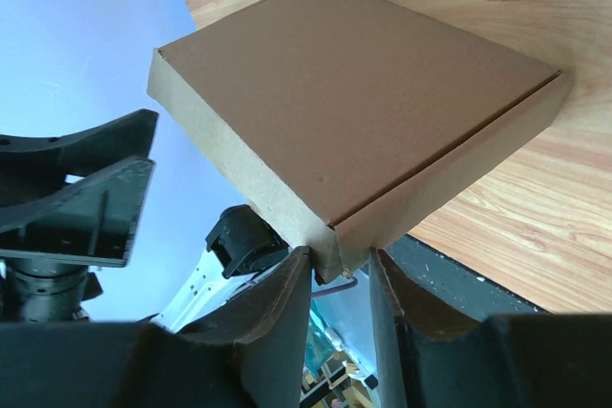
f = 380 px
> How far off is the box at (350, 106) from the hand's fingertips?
about 67 mm
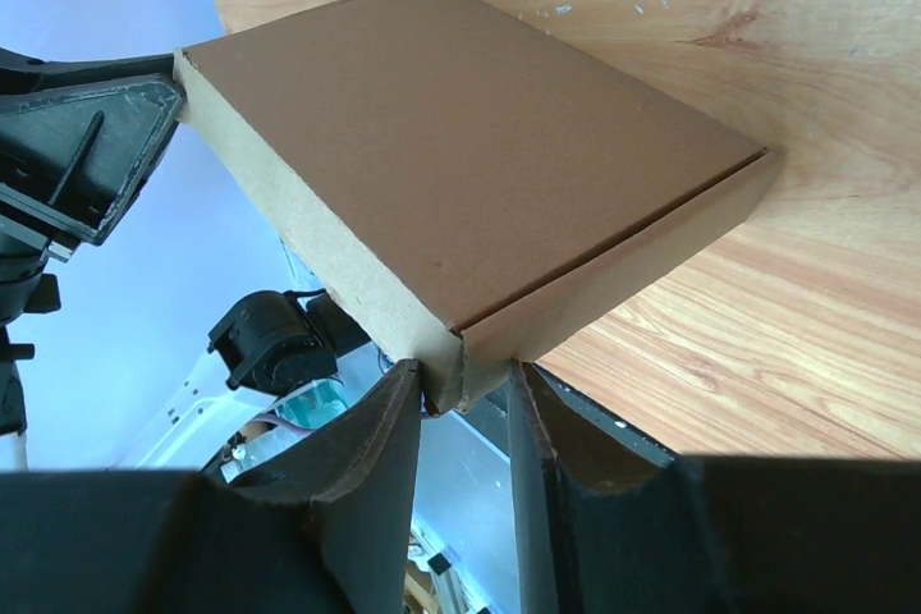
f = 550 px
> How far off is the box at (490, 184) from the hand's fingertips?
about 57 mm
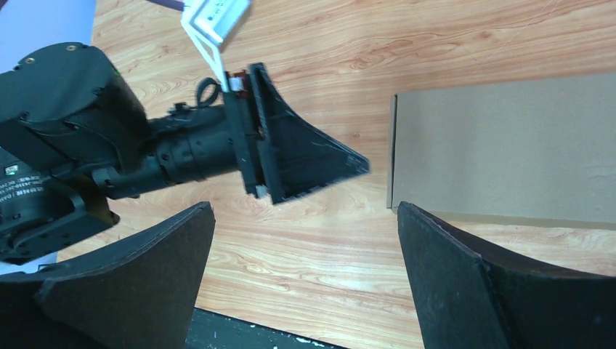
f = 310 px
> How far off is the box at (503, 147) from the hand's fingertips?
about 255 mm
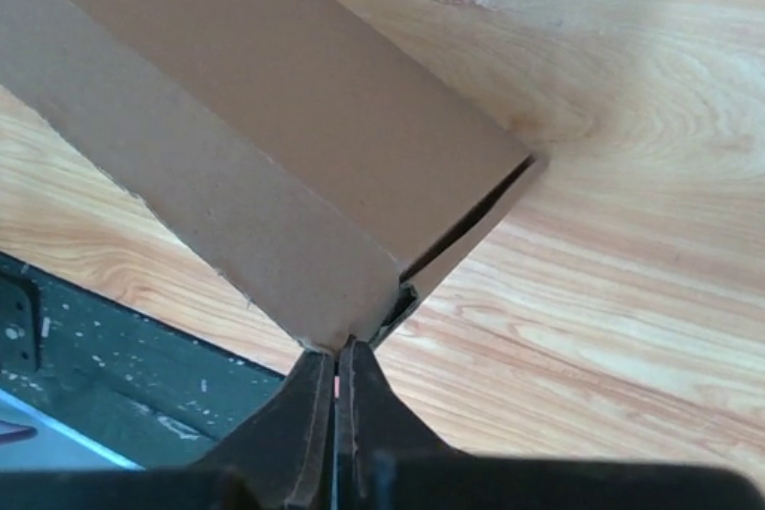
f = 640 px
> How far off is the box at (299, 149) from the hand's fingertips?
about 53 mm
